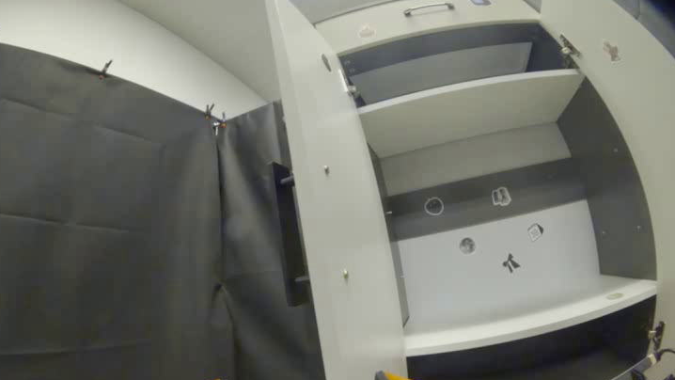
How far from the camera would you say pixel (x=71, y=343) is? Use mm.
I'd say 452 mm.
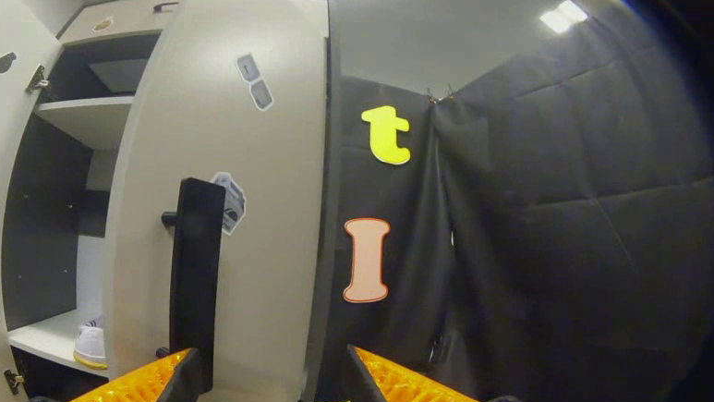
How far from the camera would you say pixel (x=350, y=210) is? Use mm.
I'd say 975 mm.
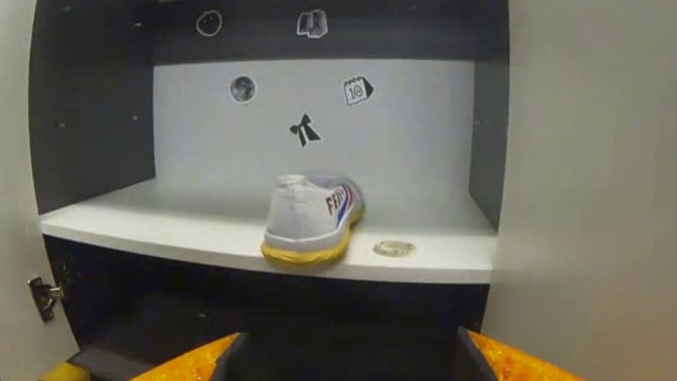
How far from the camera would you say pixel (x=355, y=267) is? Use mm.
I'd say 306 mm.
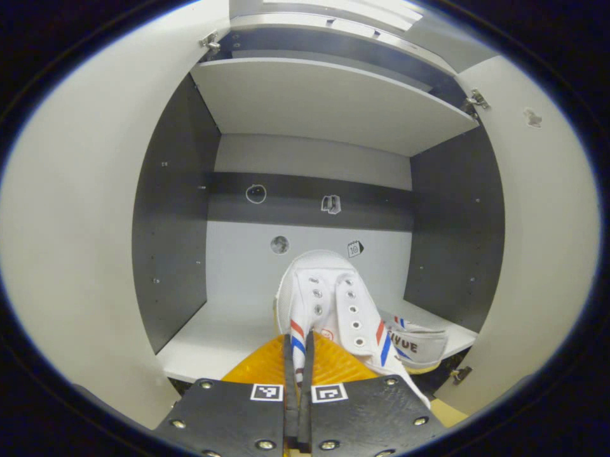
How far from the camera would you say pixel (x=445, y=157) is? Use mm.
I'd say 362 mm.
